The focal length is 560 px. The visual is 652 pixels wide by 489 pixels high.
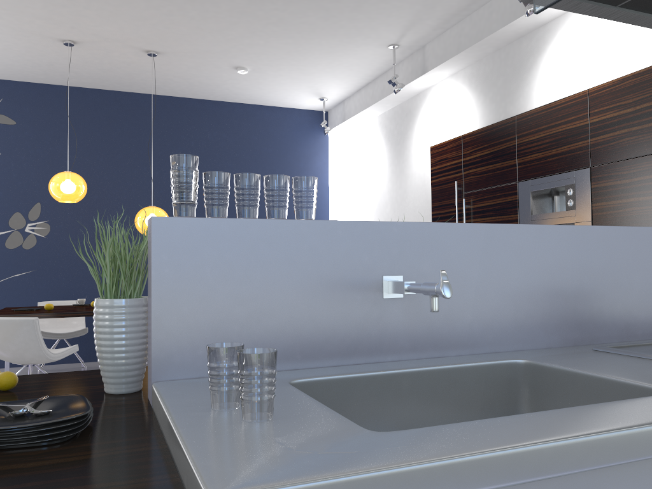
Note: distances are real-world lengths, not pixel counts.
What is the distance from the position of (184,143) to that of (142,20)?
2.50m

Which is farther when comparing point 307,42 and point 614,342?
point 307,42

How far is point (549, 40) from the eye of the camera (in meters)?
4.74

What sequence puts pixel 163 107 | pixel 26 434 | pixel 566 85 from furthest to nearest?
pixel 163 107 → pixel 566 85 → pixel 26 434

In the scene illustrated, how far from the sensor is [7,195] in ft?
22.5

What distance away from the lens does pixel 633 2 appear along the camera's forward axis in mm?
1876

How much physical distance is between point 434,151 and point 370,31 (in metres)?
1.47

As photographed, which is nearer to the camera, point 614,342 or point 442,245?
point 442,245

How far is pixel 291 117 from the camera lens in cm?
828

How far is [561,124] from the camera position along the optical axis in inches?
179

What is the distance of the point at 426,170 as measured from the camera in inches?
257

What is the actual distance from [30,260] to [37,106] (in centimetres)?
191

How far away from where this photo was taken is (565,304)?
1.82 metres

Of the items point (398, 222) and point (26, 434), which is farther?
point (398, 222)

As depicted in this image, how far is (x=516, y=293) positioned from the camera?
1.74 metres

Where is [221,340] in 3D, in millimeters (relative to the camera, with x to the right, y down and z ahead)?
(-257, 237, 1396)

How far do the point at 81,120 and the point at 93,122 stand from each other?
136 millimetres

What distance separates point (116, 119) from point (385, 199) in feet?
12.0

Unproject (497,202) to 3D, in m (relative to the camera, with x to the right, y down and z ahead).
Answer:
(1.60, -0.39, 5.26)

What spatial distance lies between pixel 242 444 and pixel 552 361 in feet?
3.34

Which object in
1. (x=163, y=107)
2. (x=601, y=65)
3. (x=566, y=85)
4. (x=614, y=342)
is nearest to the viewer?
(x=614, y=342)

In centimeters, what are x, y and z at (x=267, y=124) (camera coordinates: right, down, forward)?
(-85, -173, 813)

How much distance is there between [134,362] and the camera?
1453mm
